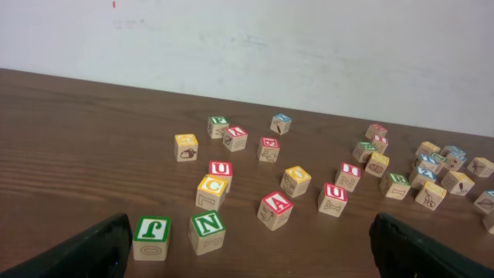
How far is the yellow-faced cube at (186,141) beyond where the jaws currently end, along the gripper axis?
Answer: 10.4 inches
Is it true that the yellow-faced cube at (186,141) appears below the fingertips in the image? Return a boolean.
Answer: false
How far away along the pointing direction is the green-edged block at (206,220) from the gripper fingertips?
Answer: 5.0 inches
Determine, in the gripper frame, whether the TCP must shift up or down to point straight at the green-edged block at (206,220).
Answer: down
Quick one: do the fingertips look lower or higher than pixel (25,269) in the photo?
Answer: higher
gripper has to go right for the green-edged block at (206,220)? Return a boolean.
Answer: false
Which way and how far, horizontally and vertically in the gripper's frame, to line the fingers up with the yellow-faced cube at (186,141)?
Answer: 3.7 inches left; 3.8 inches down
